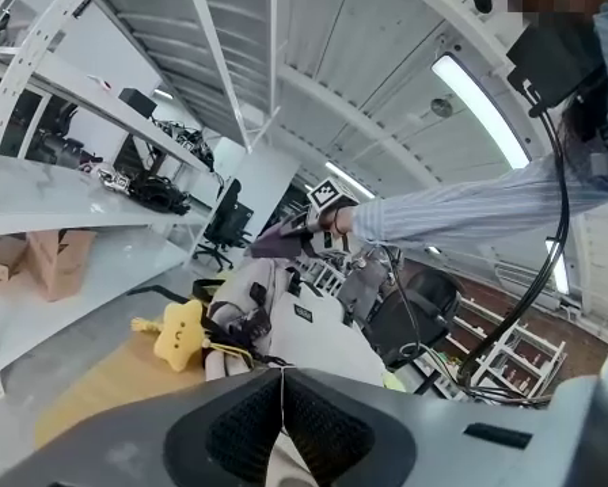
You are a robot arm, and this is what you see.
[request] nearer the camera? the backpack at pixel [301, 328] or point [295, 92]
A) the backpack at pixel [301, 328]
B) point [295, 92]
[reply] A
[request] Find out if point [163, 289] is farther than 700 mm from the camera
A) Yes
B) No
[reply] B
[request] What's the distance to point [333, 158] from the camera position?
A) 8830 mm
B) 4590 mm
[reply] B
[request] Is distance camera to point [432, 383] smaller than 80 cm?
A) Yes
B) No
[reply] B
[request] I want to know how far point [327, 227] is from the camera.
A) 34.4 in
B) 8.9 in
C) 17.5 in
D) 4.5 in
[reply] C
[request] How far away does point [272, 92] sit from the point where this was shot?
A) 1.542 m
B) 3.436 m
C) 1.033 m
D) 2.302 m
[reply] A
